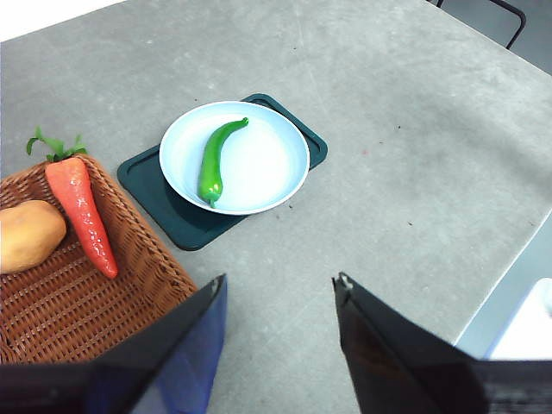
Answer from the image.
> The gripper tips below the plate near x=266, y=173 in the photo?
Yes.
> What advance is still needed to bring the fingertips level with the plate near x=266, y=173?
16.6in.
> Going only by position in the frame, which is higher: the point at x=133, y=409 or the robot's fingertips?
The robot's fingertips.
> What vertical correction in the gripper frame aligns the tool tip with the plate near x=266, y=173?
Down by 3.0in.
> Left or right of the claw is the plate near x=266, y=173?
Left.
